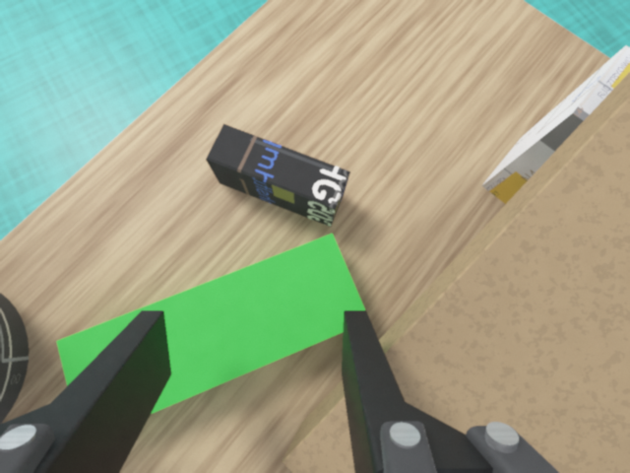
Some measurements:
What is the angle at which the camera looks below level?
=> 76 deg
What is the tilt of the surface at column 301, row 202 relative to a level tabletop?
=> 90 deg
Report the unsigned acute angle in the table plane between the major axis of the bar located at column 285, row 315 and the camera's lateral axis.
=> 22 deg
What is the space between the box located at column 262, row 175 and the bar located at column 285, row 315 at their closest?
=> 0.7 cm
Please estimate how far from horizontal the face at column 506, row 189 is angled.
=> 90 deg
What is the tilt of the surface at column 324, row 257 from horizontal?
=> 0 deg
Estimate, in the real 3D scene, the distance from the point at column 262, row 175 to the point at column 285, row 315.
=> 5.0 cm
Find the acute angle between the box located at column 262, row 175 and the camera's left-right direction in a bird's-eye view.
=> 22 deg
